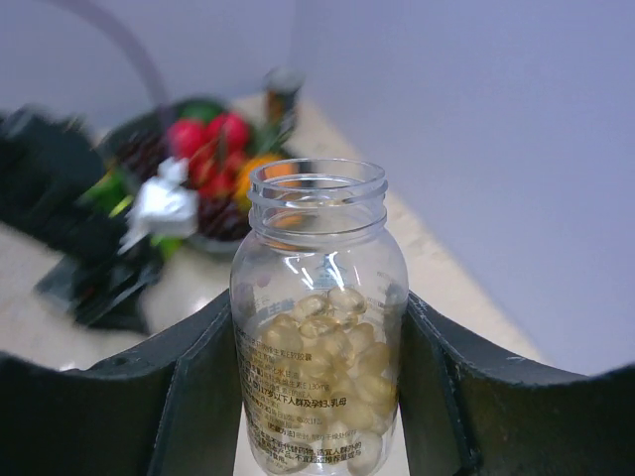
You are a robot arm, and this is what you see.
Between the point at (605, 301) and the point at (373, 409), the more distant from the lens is the point at (605, 301).
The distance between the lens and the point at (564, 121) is four hundred sixty-six millimetres.
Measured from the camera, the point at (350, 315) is ninety-four millimetres away.
